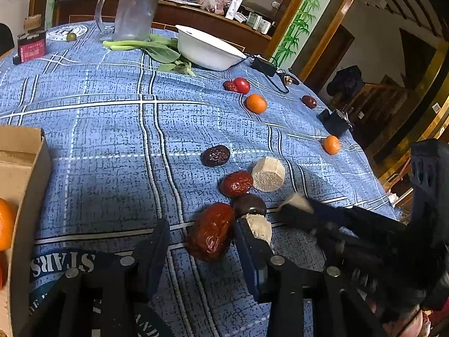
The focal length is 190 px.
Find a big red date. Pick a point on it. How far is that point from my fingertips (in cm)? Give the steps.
Where the fingertips would meet: pixel (201, 223), depth ≈ 13.1 cm
Big red date: pixel (211, 231), depth ≈ 11.4 cm
Forward = object depth − fingertip depth = 11.4 − 13.1 = -1.7 cm
Right of the fingertips ≈ 0.6 cm
Down from the fingertips ≈ 0.1 cm
Straight-line distance = √(forward² + right² + down²) = √((-1.7)² + 0.6² + 0.1²) = 1.8 cm
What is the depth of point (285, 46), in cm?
86.6
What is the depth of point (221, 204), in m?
0.132
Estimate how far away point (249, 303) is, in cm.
11.1
